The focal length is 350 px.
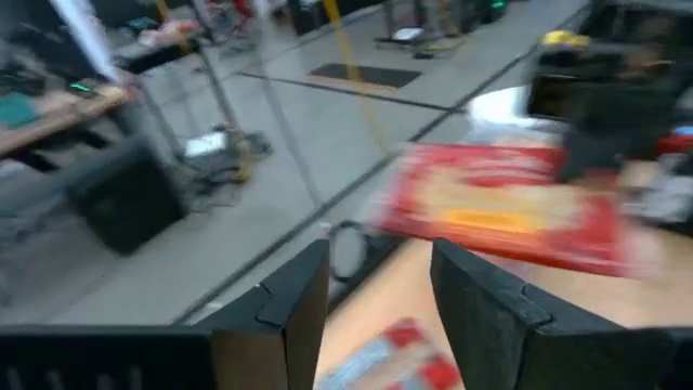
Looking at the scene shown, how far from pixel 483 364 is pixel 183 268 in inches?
84.39

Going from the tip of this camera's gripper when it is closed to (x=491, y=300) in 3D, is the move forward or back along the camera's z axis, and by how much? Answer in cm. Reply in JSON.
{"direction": "back", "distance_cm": 4.1}

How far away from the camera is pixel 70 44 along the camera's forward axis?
7.735ft

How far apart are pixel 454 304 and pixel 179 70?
167.28 inches

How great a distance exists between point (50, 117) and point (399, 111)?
2.39 metres

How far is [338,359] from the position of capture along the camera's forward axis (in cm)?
48.3

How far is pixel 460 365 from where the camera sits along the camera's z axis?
85mm

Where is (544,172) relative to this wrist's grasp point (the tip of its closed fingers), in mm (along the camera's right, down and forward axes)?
(138, -38, 155)

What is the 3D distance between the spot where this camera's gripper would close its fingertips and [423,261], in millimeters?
503

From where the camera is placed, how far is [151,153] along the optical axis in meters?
1.98

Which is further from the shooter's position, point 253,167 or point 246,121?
point 246,121

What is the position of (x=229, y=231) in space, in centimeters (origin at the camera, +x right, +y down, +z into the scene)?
(-73.6, 20.1, 214.2)

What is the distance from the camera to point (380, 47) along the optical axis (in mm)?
4617

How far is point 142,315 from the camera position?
1742mm

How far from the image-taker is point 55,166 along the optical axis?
6.155 feet

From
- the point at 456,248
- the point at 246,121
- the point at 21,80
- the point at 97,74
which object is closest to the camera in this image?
the point at 456,248

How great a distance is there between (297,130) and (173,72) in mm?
1610

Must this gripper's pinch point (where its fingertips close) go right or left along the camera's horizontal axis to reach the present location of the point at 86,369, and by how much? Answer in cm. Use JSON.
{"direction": "left", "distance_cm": 3.7}

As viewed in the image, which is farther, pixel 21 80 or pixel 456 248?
pixel 21 80

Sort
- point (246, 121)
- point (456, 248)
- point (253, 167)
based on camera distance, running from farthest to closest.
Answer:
point (246, 121), point (253, 167), point (456, 248)

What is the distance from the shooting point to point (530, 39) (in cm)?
382.2

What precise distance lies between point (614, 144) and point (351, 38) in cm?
531.1

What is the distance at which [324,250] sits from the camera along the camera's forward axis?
96 millimetres

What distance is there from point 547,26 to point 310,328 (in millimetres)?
4981

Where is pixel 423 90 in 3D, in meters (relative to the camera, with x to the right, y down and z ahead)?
(0.701, -1.014, 3.291)

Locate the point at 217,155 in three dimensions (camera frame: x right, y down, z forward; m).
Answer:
(-0.968, -0.314, 2.562)

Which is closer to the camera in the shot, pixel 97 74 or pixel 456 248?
pixel 456 248
